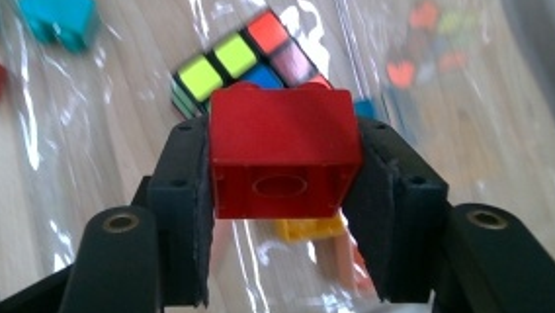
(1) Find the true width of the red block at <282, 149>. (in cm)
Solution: Around 3.1 centimetres.
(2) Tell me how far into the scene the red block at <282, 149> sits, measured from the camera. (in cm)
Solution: Around 8.7 centimetres.
